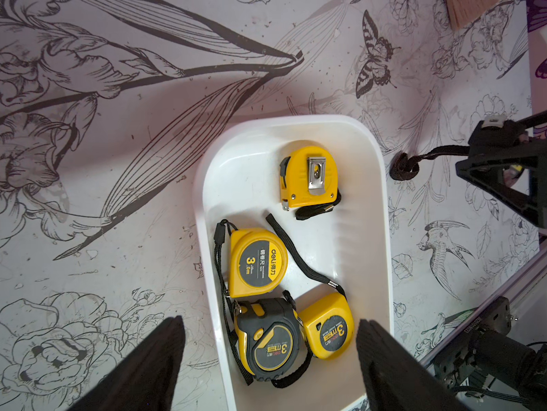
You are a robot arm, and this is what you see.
<question>distance camera the point at column 336, row 141
1: 22 centimetres 2: 44 centimetres 3: 92 centimetres</question>
<answer>1</answer>
<question>distance camera the point at column 384, row 221
1: 21 centimetres 2: 36 centimetres</question>
<answer>1</answer>
<question>distance camera the pink brush located at column 466, row 12
1: 82 centimetres 2: 136 centimetres 3: 30 centimetres 4: 50 centimetres</question>
<answer>3</answer>
<question>distance camera the point at column 161, row 303
1: 21 centimetres 2: 37 centimetres</question>
<answer>1</answer>
